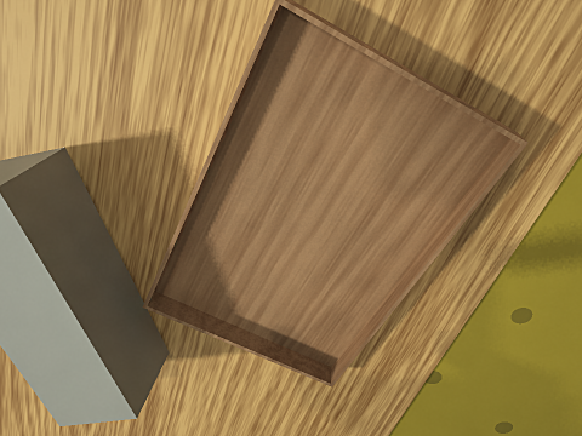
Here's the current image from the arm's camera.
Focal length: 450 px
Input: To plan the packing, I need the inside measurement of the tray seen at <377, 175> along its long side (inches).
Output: 5.3 inches
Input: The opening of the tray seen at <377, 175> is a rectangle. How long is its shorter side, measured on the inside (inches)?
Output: 3.5 inches
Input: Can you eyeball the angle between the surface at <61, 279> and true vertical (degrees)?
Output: 1 deg
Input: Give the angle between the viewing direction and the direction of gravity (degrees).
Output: 29 deg
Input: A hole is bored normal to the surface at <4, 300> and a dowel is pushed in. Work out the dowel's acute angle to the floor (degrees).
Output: 90 deg
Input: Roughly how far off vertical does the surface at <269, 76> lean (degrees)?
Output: 90 deg
